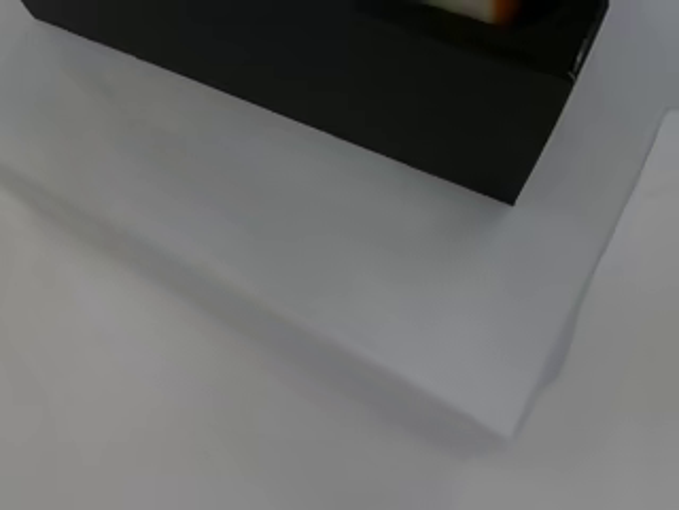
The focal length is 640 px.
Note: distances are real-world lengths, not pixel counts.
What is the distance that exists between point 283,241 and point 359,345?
0.04 meters

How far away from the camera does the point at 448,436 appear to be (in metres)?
0.29

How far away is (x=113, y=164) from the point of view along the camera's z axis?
227 mm

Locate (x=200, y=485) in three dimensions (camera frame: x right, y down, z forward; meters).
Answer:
(-0.064, 0.103, 0.290)

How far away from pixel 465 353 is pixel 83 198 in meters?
0.14

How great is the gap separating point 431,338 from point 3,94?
0.589 feet

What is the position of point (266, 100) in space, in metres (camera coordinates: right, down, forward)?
(-0.026, -0.053, 0.221)

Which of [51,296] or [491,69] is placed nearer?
[491,69]

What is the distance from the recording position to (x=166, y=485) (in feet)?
0.96

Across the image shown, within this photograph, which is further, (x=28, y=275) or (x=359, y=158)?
(x=28, y=275)

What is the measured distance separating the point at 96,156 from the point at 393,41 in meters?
0.12

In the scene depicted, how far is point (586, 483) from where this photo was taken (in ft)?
0.91

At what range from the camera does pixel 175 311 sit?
1.038ft

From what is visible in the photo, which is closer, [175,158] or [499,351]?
[499,351]

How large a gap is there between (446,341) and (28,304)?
0.746 ft

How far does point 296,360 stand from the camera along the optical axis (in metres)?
0.30

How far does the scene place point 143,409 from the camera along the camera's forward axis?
0.995 feet

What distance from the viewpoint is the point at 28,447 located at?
30.2 centimetres

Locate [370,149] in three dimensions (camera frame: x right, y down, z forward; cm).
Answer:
(0.9, -3.6, 21.8)

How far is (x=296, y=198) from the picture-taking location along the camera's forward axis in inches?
8.55

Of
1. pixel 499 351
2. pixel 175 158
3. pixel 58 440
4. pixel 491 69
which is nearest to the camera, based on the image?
pixel 491 69

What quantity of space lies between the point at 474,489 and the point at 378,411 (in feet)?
0.17

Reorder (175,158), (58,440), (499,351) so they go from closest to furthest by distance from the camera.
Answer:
1. (499,351)
2. (175,158)
3. (58,440)
